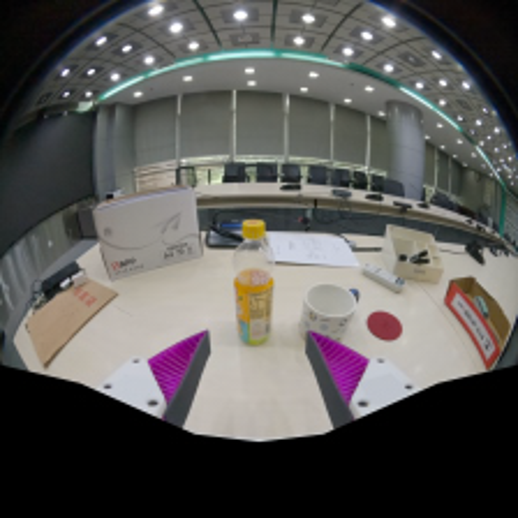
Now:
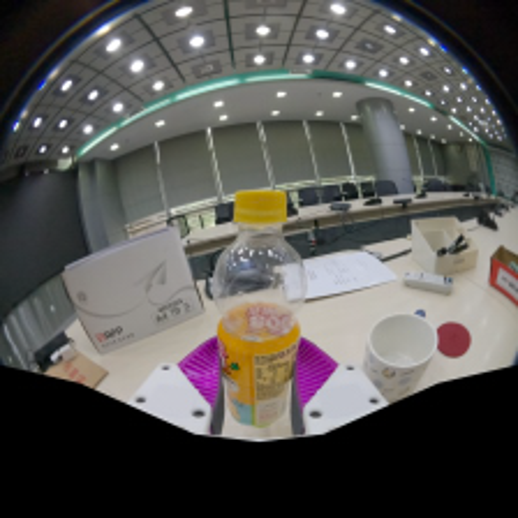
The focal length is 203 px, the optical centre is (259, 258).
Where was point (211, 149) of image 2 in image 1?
[233, 110]
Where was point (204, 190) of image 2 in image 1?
[218, 147]
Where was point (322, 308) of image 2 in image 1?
[291, 271]
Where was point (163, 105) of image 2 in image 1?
[194, 62]
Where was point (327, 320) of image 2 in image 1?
[291, 280]
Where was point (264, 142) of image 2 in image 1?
[287, 114]
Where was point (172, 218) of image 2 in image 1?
[181, 168]
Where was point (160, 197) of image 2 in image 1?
[174, 147]
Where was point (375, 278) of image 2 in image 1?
[340, 261]
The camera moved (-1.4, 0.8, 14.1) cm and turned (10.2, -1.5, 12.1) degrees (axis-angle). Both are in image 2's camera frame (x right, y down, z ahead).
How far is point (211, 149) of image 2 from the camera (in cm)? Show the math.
Match in image 1: (233, 110)
Lens distortion: too large to triangulate
Depth by eye: about 450.2 cm
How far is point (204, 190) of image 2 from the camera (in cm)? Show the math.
Match in image 1: (218, 147)
Lens distortion: too large to triangulate
Depth by eye: about 476.1 cm
